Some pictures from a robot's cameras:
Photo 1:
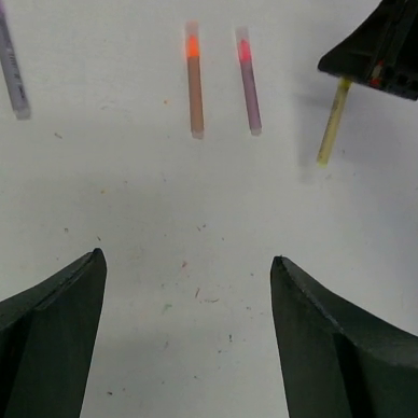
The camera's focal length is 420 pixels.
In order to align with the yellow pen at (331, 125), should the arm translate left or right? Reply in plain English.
To center on the yellow pen at (331, 125), the arm must translate right.
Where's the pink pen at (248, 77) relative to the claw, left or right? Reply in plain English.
Relative to my fingers, the pink pen at (248, 77) is on my right.
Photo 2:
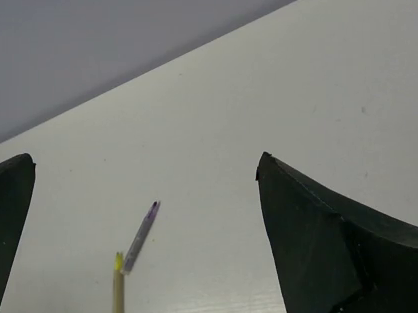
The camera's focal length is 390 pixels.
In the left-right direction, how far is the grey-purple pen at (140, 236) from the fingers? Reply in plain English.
The left/right gap between the gripper fingers and the grey-purple pen at (140, 236) measures 0.021m to the left.
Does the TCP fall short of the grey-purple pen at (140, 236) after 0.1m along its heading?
Yes
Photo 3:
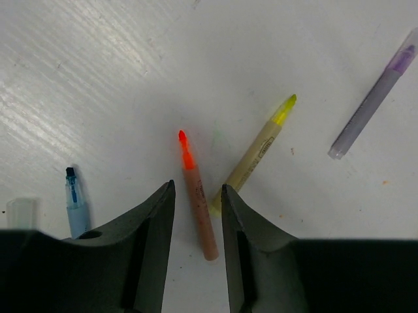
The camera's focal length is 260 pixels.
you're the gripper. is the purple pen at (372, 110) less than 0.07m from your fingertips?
No
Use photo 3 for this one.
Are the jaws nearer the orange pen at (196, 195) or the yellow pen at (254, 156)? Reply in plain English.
Of the orange pen at (196, 195) and the yellow pen at (254, 156), the one closer to the gripper's fingertips is the orange pen.
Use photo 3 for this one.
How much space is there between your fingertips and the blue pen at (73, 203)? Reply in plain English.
Distance from the claw tips to the blue pen at (73, 203) is estimated at 0.082m.
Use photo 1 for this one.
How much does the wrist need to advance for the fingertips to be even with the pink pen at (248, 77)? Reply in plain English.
The pink pen at (248, 77) lies ahead of the gripper tips, along the gripper axis, by 0.314m.
